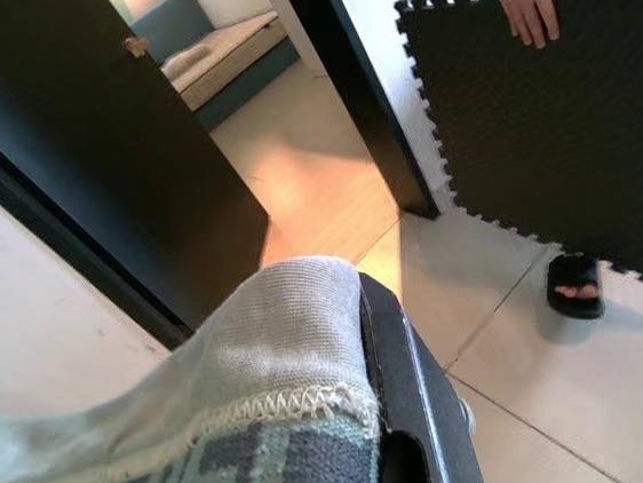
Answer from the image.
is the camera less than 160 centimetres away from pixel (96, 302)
Yes.
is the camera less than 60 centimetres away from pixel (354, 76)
No.
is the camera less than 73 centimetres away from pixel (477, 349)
No.
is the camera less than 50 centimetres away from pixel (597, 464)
No.
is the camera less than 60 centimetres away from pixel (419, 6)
No.
